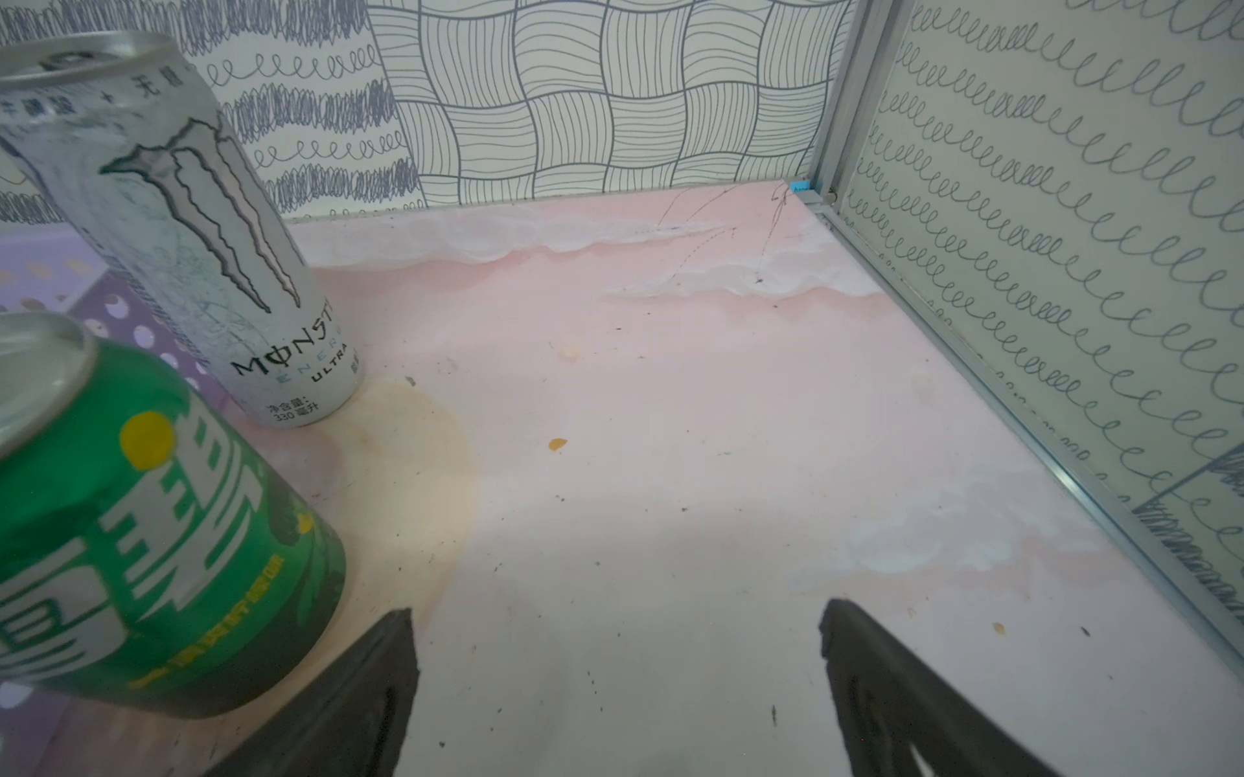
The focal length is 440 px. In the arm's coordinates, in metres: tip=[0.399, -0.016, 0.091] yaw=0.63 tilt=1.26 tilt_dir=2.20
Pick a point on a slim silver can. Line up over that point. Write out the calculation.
Slim silver can: pixel (114, 131)
Where the gripper would land: (616, 710)
Offset right in the image ≈ -0.151 m
Offset up in the image ≈ 0.107 m
Image right, in the arm's axes = (cos(yaw), sin(yaw)) = (cos(0.63), sin(0.63)) = (0.808, 0.589)
Image up, in the arm's axes = (-sin(yaw), cos(yaw)) = (-0.589, 0.808)
Move = offset right × image right + offset up × image up = -0.151 × (0.808, 0.589) + 0.107 × (-0.589, 0.808) = (-0.185, -0.002) m
Goal = tip + move = (0.399, -0.016) + (-0.185, -0.002) = (0.214, -0.018) m
Distance to move = √((-0.185)² + (-0.002)²) = 0.185 m
Lined up already (within 0.02 m)? 0.185 ≥ 0.02, so no
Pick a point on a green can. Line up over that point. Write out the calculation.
Green can: pixel (175, 568)
Where the gripper would land: (616, 710)
Offset right in the image ≈ -0.106 m
Offset up in the image ≈ 0.012 m
Image right, in the arm's axes = (cos(yaw), sin(yaw)) = (cos(0.63), sin(0.63)) = (0.808, 0.589)
Image up, in the arm's axes = (-sin(yaw), cos(yaw)) = (-0.589, 0.808)
Move = offset right × image right + offset up × image up = -0.106 × (0.808, 0.589) + 0.012 × (-0.589, 0.808) = (-0.093, -0.053) m
Goal = tip + move = (0.399, -0.016) + (-0.093, -0.053) = (0.306, -0.069) m
Distance to move = √((-0.093)² + (-0.053)²) = 0.107 m
Lined up already (within 0.02 m)? 0.107 ≥ 0.02, so no
